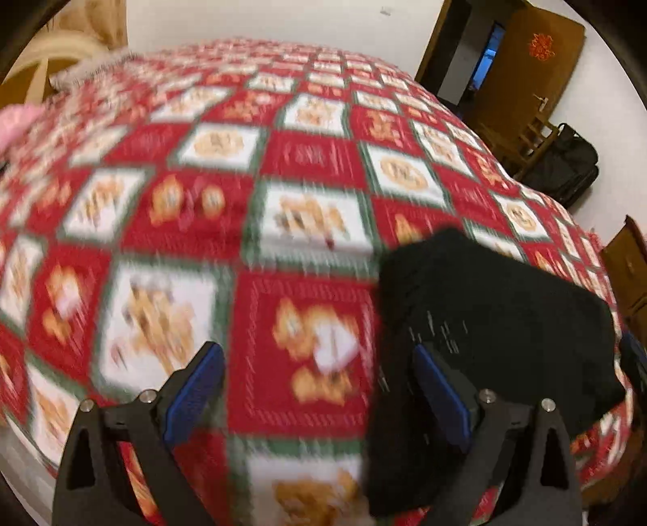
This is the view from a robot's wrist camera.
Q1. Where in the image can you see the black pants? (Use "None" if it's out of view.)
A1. (485, 324)

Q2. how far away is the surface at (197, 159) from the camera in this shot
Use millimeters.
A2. around 193 millimeters

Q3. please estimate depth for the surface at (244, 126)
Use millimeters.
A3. around 239 millimeters

